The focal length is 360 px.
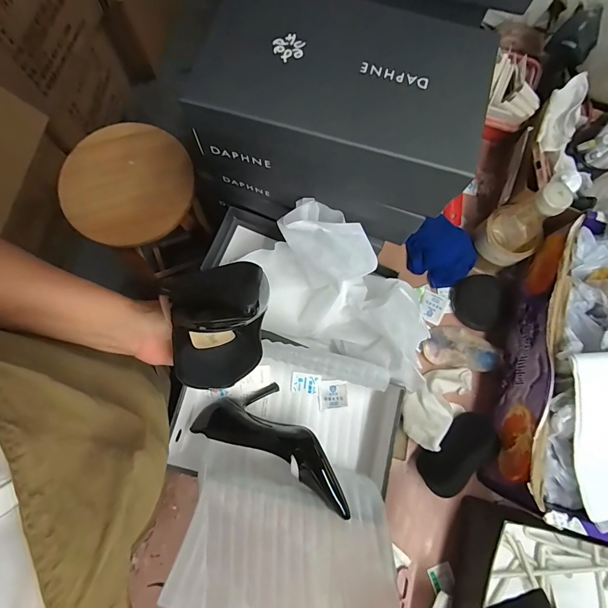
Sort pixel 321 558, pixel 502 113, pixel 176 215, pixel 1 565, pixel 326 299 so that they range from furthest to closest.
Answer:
pixel 176 215
pixel 502 113
pixel 326 299
pixel 321 558
pixel 1 565

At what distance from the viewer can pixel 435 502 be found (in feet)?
1.767

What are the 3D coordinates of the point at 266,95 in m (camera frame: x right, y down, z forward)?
(-0.038, -0.214, 0.367)

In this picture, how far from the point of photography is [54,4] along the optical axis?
99.4 cm

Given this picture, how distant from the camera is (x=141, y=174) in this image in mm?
757

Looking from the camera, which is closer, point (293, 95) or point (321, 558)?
point (293, 95)

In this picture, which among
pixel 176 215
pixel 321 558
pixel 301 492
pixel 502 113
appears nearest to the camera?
pixel 321 558

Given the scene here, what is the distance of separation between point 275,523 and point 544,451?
1.116ft

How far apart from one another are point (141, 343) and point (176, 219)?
48.0 cm

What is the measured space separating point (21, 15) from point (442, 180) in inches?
46.27

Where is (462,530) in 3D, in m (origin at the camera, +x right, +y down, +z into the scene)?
(0.237, 0.339, 0.537)

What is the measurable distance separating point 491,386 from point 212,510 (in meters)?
0.442

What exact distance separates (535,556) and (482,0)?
721 millimetres

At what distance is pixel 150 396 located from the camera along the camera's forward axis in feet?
1.347

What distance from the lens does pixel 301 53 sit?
0.375m

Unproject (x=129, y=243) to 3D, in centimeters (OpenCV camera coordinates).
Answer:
(-35.5, -12.4, 73.1)

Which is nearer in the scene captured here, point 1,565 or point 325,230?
point 1,565

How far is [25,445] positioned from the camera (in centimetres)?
21.4

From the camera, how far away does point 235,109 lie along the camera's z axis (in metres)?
0.353

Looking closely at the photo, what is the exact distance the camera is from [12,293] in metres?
0.304

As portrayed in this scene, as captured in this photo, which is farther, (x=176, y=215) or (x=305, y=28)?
(x=176, y=215)

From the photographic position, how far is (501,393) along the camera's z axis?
1.815 ft

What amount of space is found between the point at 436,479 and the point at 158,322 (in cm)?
42.8
